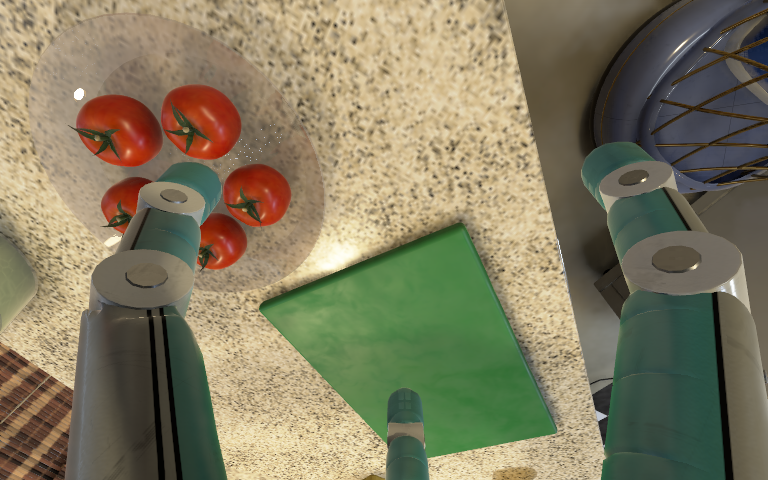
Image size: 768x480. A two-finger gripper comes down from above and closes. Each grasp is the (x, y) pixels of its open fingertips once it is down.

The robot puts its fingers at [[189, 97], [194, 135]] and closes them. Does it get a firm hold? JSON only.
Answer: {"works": false, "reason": "too_narrow"}

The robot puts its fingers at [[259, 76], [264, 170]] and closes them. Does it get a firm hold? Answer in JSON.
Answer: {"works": false, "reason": "misses"}

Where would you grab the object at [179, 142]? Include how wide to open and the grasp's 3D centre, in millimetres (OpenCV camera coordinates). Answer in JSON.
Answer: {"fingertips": [[177, 69], [236, 163]], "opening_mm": 78, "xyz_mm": [-142, -98, 265]}

